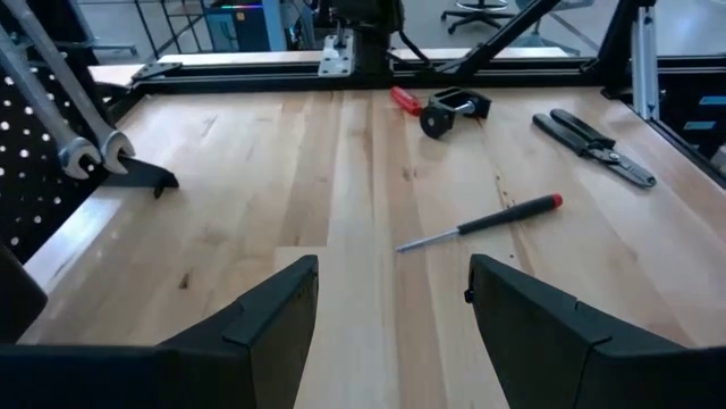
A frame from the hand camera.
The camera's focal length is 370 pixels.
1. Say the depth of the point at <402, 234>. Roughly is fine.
Seen from the camera, the point at <402, 234> lies at a depth of 34 centimeters.
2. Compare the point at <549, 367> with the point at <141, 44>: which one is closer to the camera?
The nearer to the camera, of the point at <549, 367> and the point at <141, 44>, is the point at <549, 367>.
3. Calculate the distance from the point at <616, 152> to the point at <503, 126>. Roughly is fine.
The point at <616, 152> and the point at <503, 126> sit about 13 centimeters from each other.
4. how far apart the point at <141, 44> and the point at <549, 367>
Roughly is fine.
A straight line from the point at <141, 44> to the point at <549, 367> would be 368 centimeters long.
